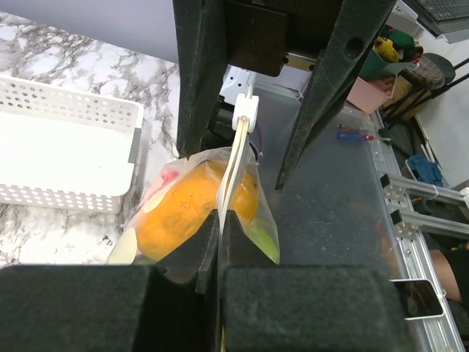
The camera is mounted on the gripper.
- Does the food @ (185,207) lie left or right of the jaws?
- left
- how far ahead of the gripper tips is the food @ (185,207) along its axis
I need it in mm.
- 16 millimetres
